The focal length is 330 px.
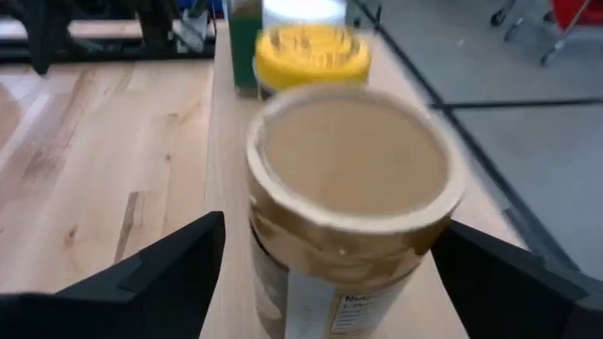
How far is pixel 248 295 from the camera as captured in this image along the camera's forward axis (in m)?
0.169

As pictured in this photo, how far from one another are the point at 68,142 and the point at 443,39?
112.30 inches

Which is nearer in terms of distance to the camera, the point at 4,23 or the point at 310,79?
the point at 310,79

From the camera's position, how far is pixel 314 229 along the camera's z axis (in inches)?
2.83

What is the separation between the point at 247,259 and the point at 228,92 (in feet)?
0.565

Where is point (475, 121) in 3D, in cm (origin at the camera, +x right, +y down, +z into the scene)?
(100.4, -27.8, 189.6)

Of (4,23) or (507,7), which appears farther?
(507,7)

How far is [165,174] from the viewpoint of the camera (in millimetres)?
422

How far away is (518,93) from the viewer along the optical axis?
2.154m

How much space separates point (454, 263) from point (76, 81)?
65.9 cm

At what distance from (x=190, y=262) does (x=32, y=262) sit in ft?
1.167

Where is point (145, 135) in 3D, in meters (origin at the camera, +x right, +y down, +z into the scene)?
(-0.226, -0.049, 0.472)

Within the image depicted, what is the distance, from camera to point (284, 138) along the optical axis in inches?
3.64

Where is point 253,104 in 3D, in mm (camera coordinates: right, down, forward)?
(-42, -57, 287)

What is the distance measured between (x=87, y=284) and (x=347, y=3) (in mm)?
3440

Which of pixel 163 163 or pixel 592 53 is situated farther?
pixel 592 53

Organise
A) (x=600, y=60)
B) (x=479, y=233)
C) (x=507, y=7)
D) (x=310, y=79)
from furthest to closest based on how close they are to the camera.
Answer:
(x=507, y=7)
(x=600, y=60)
(x=310, y=79)
(x=479, y=233)

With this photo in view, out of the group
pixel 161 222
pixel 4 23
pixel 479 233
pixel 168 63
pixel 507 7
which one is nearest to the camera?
pixel 479 233

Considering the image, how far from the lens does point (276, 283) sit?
0.097m

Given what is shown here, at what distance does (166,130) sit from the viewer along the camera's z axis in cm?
48.2

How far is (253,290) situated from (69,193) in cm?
33.8

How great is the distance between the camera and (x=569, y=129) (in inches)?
74.76

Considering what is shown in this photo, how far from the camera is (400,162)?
0.095m
